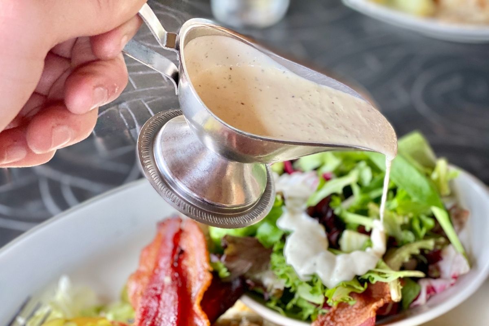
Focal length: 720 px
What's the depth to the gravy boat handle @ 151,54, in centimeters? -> 25.5
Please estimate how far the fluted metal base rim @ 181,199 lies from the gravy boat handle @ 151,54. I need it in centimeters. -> 5.4
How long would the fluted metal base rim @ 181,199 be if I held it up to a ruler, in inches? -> 2.1
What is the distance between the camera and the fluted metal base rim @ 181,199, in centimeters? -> 26.5
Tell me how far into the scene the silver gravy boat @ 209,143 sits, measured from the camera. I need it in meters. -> 0.259
